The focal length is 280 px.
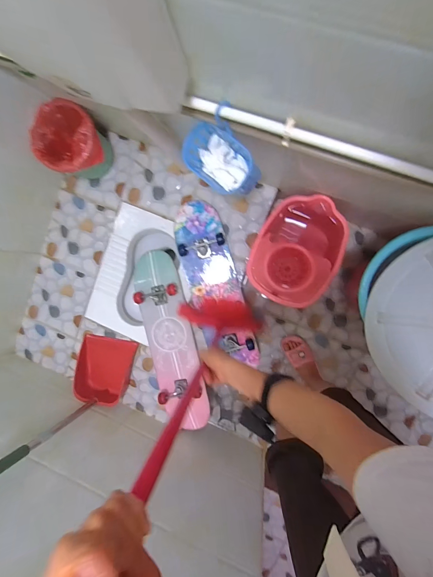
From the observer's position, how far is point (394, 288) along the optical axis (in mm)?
763

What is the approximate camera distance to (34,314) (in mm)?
1276

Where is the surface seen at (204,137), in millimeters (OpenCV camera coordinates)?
(-31, -401, 746)

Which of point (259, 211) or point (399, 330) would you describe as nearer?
point (399, 330)

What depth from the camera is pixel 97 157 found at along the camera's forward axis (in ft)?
3.41

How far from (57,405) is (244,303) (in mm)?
823

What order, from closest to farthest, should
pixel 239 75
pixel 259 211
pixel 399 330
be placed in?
pixel 239 75, pixel 399 330, pixel 259 211

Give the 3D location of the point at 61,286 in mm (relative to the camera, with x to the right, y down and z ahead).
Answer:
(-685, -6, 1231)

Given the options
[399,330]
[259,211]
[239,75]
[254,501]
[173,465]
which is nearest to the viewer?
[239,75]

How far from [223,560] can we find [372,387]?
83.9 centimetres

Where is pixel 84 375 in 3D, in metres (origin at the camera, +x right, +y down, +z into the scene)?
(-0.574, 0.381, 1.199)

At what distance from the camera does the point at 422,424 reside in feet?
3.71

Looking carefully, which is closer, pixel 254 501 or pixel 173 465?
pixel 254 501

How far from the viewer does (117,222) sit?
1191mm

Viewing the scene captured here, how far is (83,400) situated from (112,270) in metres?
0.55

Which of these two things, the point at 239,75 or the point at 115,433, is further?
the point at 115,433

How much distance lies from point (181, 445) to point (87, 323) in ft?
2.39

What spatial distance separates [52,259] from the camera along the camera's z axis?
4.058ft

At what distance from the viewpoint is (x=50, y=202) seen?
1.24 metres

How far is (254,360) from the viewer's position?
1.14 m

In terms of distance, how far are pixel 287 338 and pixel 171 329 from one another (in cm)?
50.9

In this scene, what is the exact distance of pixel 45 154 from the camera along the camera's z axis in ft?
3.38

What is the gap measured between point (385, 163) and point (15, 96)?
1.23 m
